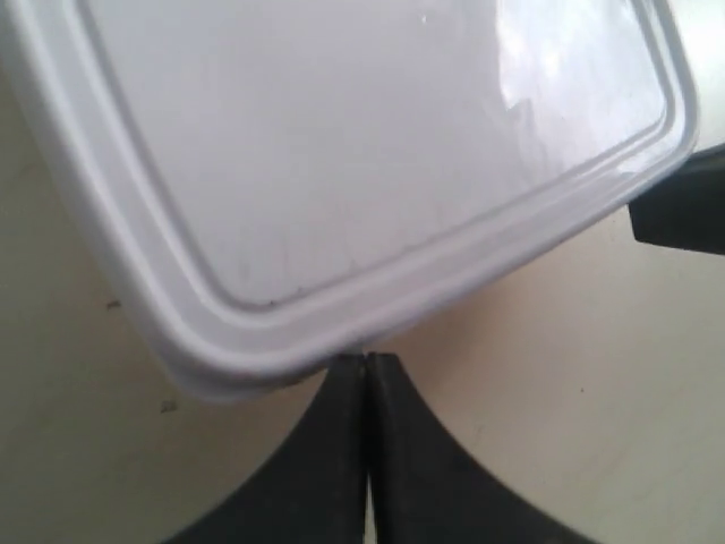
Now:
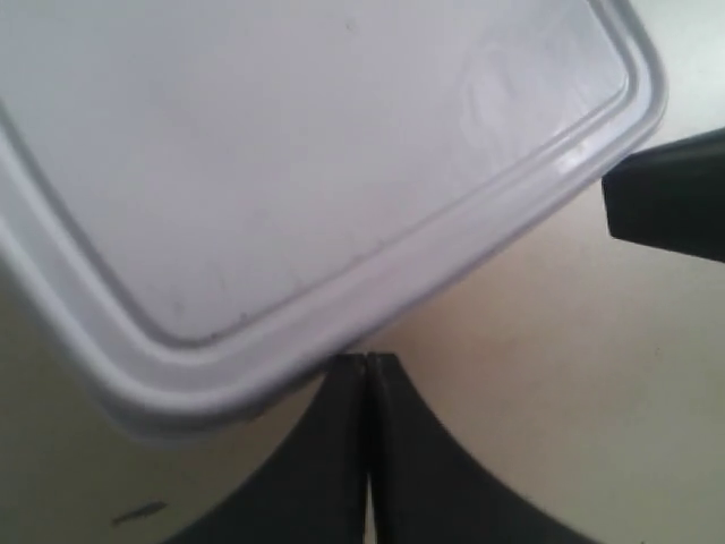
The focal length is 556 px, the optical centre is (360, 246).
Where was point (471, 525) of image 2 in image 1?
on the gripper
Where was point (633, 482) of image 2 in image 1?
[579, 337]
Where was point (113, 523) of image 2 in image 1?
[108, 305]
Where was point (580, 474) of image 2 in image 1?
[533, 323]
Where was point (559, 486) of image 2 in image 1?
[513, 331]
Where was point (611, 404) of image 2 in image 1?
[565, 268]
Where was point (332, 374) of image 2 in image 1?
on the gripper
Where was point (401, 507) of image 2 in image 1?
on the gripper
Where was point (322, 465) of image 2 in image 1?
on the gripper
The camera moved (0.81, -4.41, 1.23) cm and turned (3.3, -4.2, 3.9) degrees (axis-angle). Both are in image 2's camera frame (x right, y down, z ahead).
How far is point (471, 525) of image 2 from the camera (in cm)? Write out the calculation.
Same point in image 1: it moves with the camera, so can't triangulate
Depth ≈ 6.1 cm
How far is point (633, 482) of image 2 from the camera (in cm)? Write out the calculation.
Same point in image 1: (579, 337)
Lens distortion: small
With the camera's turn undone = (579, 337) rotated by (-3.3, 4.2, -3.9) degrees = (637, 357)
Shift in y = 357 − 482 = -125 px
Pixels from centre = 357 − 246 = 111 px
Depth = (focal length × move down − pixels from centre × move ahead) / shift = (556 × (-4.41) − 111 × 1.23) / (-125) = (-2451.96 − 136.53) / (-125) = -2588.49 / (-125) = 20.7 cm
